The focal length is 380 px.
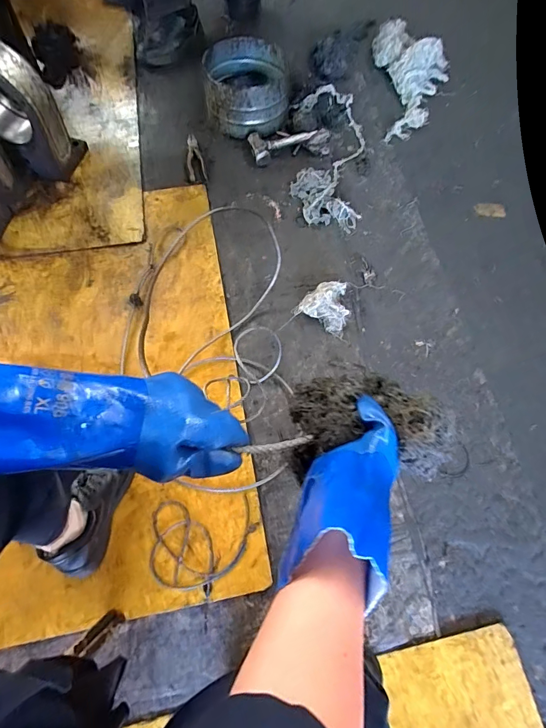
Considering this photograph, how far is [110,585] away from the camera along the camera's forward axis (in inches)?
28.84

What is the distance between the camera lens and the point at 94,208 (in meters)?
1.122

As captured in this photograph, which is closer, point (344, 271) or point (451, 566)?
point (451, 566)

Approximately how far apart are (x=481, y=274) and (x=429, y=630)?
0.851 meters

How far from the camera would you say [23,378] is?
0.288 m

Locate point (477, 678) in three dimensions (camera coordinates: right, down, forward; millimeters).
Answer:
(370, 568, 696)

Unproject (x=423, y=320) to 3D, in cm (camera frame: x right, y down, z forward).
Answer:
(38.5, -11.1, 98.5)

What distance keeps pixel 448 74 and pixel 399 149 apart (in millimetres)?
410

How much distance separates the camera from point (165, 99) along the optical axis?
4.239ft

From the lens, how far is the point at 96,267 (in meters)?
1.033

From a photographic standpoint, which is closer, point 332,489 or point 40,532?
point 332,489

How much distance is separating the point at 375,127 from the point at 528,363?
0.873 meters

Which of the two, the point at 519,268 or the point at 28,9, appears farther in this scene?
the point at 28,9

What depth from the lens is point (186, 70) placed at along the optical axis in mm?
1361

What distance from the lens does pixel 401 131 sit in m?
1.229

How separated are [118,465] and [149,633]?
1.866 ft

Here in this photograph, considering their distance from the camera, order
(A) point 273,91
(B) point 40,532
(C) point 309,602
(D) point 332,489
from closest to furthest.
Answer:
(C) point 309,602
(D) point 332,489
(B) point 40,532
(A) point 273,91

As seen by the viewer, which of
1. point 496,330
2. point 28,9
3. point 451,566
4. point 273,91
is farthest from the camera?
point 28,9

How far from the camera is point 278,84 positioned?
1.124 meters

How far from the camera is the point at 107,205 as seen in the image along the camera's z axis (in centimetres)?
112.3

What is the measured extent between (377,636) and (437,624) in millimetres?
117

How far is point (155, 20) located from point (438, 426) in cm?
165.6

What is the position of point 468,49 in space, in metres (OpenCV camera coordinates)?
(0.720, -1.159, 1.420)
